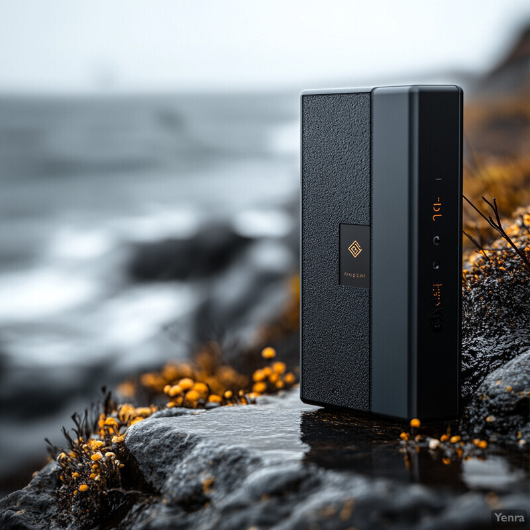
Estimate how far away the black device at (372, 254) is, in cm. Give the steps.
Edges: (384, 87), (382, 416)
Real span ~ 14.4 cm
Span in pixels = sqrt((384 - 382)**2 + (416 - 87)**2) = 329 px
Focal length ~ 1210 px
Distance from the camera = focal length * real span / span in pixels = 1210 * 14.4 / 329 = 53.0 cm
